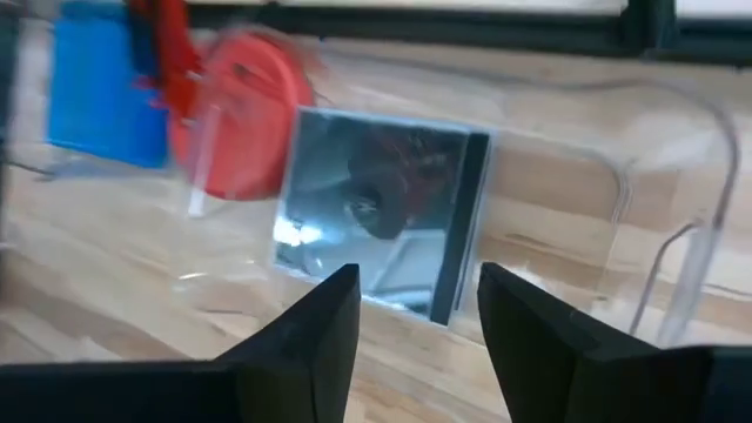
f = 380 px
Does aligning the hand with the blue tray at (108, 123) involve moving right? Answer in JSON. -> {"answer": false}
how far is the blue tray in front of gripper along the direction its pointing
(in centimeters) Answer in JSON. -> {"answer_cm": 26.9}
